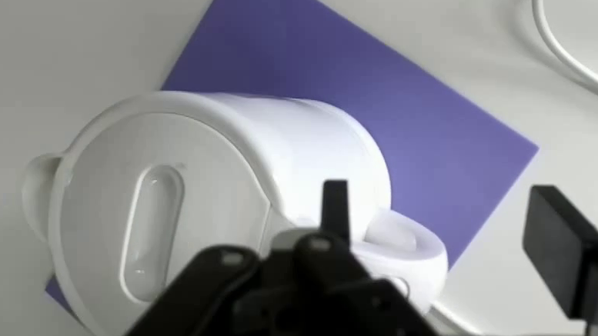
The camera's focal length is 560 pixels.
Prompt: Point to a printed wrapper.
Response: I can't answer that: there isn't a printed wrapper in the photo.

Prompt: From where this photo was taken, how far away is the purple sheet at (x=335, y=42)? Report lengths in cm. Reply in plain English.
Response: In camera coordinates, the purple sheet at (x=335, y=42) has a depth of 40.5 centimetres.

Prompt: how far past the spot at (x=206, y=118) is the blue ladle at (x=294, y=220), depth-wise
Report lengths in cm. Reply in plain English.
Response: I can't tell, because I don't see any blue ladle.

